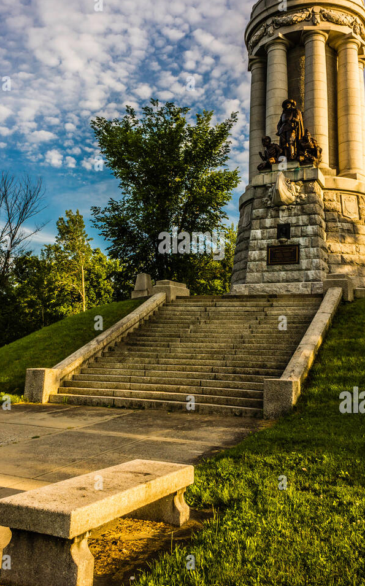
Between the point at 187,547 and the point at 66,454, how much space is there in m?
3.36

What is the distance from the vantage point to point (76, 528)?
315 cm

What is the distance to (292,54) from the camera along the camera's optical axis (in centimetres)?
2538

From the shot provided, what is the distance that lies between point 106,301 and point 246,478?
136ft

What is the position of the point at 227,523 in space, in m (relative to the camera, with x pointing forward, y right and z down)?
(4.15, 0.38, 1.95)

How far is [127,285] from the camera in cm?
3128

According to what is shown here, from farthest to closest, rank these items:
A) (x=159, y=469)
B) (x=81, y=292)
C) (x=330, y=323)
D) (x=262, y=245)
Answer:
(x=81, y=292) → (x=262, y=245) → (x=330, y=323) → (x=159, y=469)

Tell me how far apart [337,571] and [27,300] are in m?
32.3

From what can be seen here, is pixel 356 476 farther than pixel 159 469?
Yes

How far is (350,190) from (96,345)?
48.2 feet

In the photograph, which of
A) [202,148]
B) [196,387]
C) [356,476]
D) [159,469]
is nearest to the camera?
[159,469]

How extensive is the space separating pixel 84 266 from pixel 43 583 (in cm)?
4379

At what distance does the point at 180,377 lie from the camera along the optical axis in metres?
11.8

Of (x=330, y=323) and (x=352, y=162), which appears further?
(x=352, y=162)

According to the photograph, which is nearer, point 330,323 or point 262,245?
point 330,323

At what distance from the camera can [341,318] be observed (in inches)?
532

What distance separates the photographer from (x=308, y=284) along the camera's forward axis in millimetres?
18056

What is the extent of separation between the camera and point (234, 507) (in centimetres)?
452

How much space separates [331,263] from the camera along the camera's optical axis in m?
20.5

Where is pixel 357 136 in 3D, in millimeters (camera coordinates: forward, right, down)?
(24008, 8947, -8016)

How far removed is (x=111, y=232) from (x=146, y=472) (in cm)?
2470

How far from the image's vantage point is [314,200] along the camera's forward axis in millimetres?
18979

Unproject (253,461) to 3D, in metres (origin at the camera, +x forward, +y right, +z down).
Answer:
(5.98, 0.87, 2.06)
